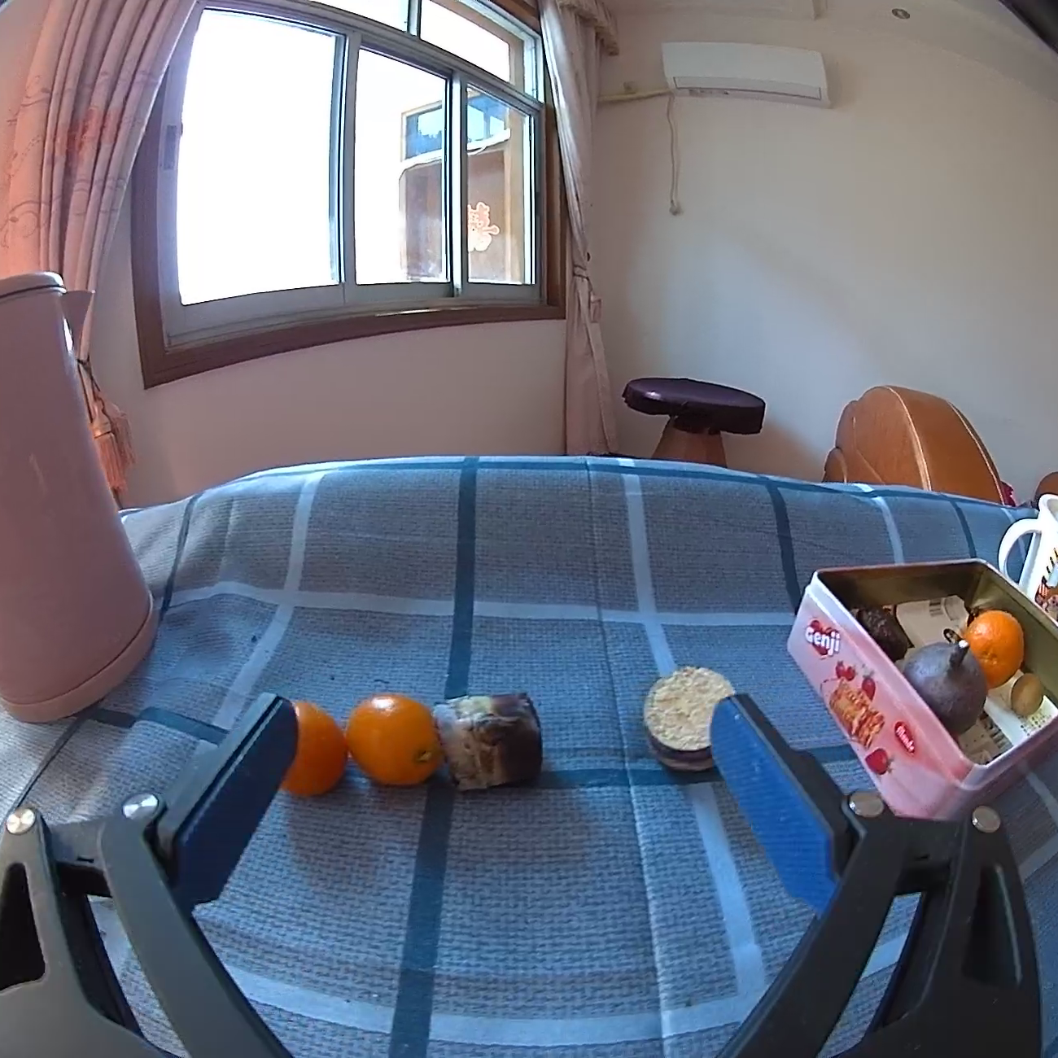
check: width of the brown cake-like chunk < 6.1 centimetres?
Yes.

Okay, the pink tin versus the brown cake-like chunk: which one's closer to the camera?
The brown cake-like chunk.

